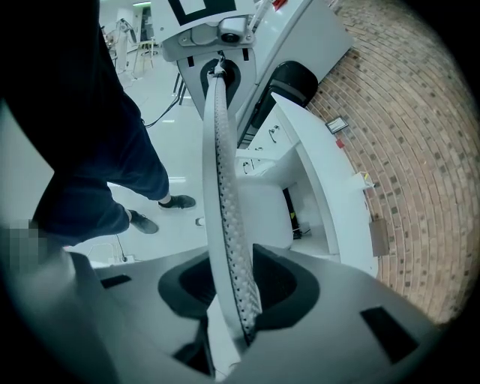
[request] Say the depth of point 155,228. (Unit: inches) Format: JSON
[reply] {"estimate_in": 26}
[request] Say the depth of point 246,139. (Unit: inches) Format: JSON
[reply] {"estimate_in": 43}
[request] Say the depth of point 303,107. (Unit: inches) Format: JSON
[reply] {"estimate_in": 32}
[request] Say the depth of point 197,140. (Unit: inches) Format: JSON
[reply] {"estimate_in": 42}
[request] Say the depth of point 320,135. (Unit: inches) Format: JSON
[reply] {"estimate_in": 20}
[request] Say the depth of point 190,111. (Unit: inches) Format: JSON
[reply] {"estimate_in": 47}
